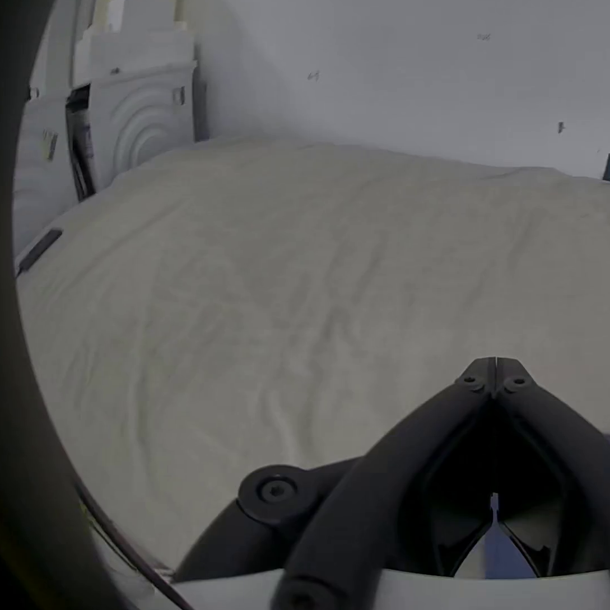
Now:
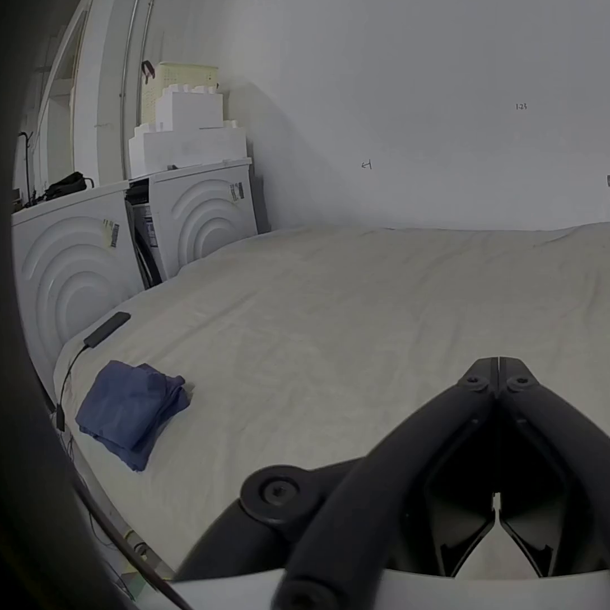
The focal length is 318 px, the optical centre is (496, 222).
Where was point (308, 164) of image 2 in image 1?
[254, 71]
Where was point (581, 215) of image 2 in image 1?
[525, 157]
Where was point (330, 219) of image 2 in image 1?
[269, 130]
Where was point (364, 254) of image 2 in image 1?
[297, 168]
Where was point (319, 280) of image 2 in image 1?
[246, 192]
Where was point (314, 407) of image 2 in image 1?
[224, 326]
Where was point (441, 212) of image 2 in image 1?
[383, 133]
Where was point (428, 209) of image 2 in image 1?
[370, 128]
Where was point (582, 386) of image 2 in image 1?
[497, 328]
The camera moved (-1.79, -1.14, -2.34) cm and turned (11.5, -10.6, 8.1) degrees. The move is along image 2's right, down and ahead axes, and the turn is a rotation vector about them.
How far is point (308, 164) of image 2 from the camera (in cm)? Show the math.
Match in image 1: (254, 71)
Lens distortion: too large to triangulate
Estimated depth ≈ 126.7 cm
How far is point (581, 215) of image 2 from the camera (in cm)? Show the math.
Match in image 1: (525, 157)
Lens distortion: small
Corrected for the turn = (525, 157) rotated by (-11.5, 10.6, -8.1) degrees = (580, 213)
Parallax in y = 213 − 215 = -2 px, too small to triangulate
Estimated depth ≈ 121.7 cm
